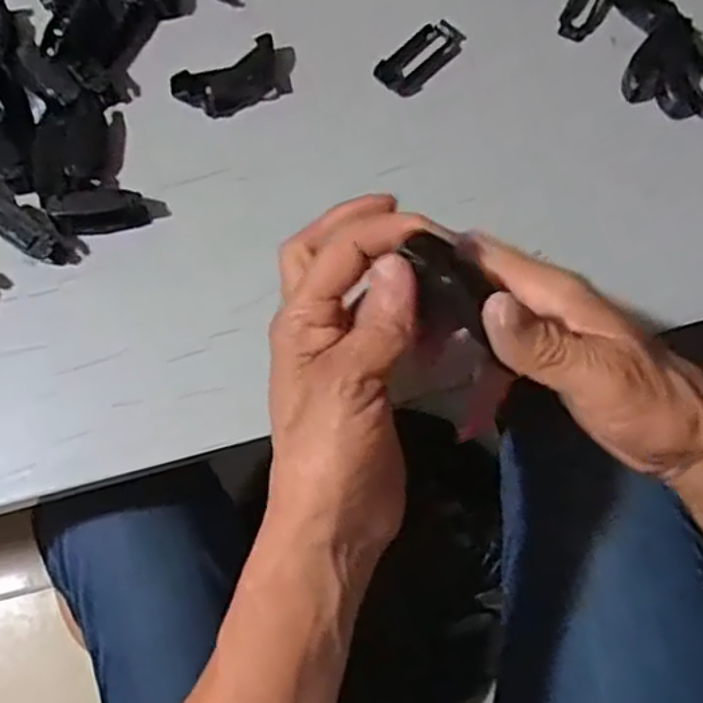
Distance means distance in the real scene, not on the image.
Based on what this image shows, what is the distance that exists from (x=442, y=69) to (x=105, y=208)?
0.202 meters

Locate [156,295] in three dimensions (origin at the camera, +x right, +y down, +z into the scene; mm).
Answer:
(-102, -29, 403)

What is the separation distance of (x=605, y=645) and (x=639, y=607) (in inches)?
1.12

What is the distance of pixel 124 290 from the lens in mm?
405

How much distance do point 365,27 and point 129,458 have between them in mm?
271

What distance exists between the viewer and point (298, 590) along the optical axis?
280 mm

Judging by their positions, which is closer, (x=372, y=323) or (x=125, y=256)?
(x=372, y=323)

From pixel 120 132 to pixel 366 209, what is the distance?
0.178m

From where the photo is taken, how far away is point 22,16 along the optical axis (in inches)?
17.85

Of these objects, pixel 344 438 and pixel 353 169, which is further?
pixel 353 169

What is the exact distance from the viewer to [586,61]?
0.445 metres

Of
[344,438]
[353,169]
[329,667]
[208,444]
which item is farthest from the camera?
[353,169]

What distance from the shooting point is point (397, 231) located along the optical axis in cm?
29.0

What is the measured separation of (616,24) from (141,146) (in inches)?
10.87

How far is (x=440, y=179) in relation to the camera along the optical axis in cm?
42.1

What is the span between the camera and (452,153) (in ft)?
1.402

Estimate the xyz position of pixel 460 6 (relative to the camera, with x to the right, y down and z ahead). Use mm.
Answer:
(63, -199, 451)

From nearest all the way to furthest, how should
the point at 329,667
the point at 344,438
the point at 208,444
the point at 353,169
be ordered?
the point at 344,438
the point at 329,667
the point at 208,444
the point at 353,169

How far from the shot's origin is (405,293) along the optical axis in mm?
280

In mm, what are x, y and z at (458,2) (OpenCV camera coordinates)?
(62, -202, 452)

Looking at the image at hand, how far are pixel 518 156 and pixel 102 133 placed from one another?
23.1 centimetres

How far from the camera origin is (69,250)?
0.408 metres

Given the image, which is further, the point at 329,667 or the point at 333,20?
the point at 333,20
